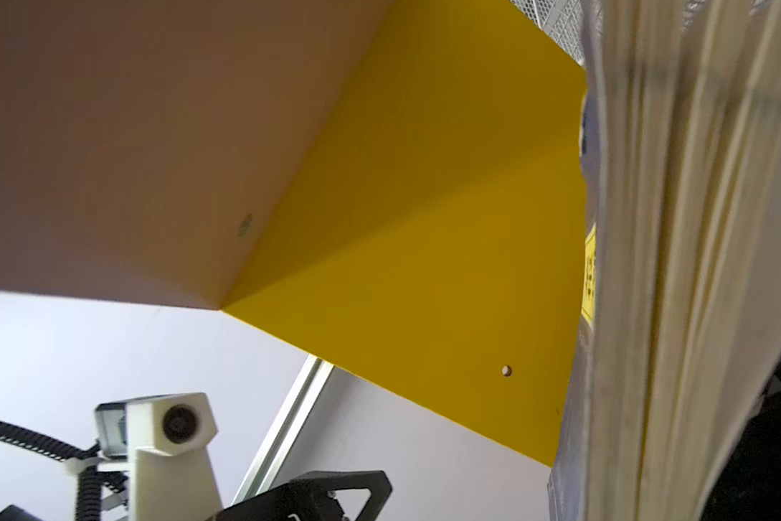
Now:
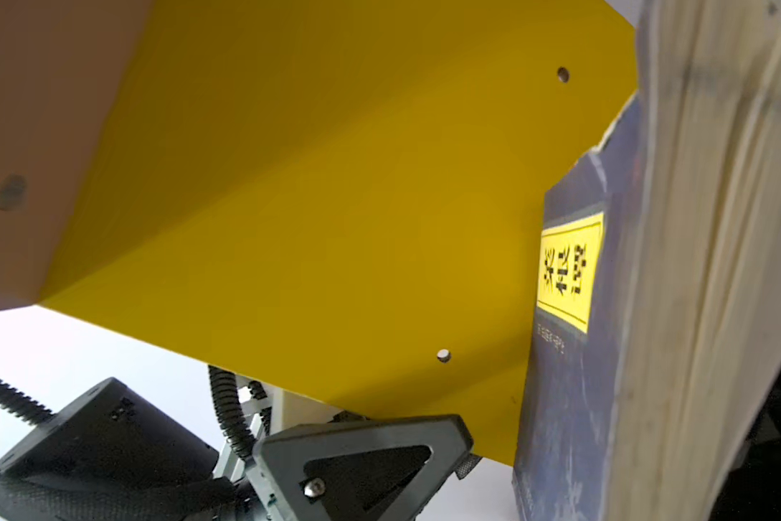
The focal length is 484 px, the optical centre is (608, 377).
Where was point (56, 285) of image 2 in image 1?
[236, 296]
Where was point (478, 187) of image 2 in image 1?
[543, 242]
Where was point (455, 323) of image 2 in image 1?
[520, 344]
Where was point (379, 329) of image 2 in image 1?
[462, 345]
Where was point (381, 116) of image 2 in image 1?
[478, 188]
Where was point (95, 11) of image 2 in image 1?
[316, 111]
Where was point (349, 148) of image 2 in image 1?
[455, 209]
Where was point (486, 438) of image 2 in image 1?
[537, 441]
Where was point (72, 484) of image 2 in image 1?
moved
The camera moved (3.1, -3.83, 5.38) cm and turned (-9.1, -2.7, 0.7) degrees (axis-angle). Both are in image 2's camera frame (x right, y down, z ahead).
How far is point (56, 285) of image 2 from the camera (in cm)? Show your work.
In image 1: (236, 296)
Lens distortion: small
Without the rotation = (236, 296) rotated by (9.1, 2.7, -0.7) degrees = (256, 223)
Parallax in x = 256 − 56 = 200 px
Pixels from centre = 256 − 608 = -352 px
Depth = (focal length × move right − pixels from centre × move ahead) / parallax = (484 × 3.1 − (-352) × 5.38) / 200 = (1500.4 − (-1893.76)) / 200 = 3394.16 / 200 = 17.0 cm
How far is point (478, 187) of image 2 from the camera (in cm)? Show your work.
In image 1: (543, 242)
Lens distortion: small, but non-square pixels can throw off triangulation
Estimated depth ≈ 21.2 cm
